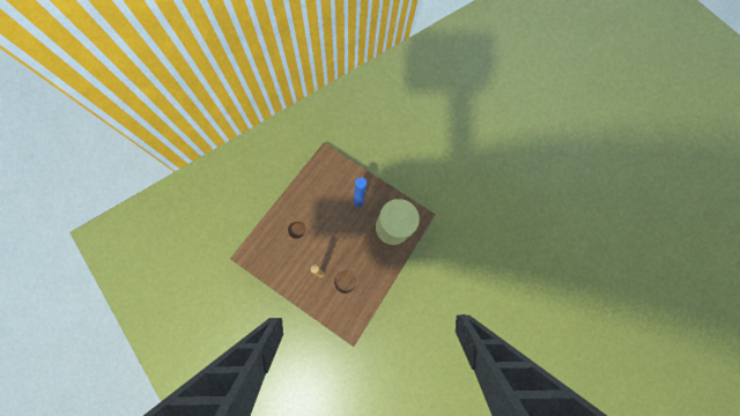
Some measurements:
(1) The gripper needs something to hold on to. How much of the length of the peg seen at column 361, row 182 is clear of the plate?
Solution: about 56mm
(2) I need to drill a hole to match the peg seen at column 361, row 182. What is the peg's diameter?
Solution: about 10mm
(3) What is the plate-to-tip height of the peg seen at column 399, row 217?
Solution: about 40mm
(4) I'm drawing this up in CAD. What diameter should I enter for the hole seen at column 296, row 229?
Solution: about 18mm
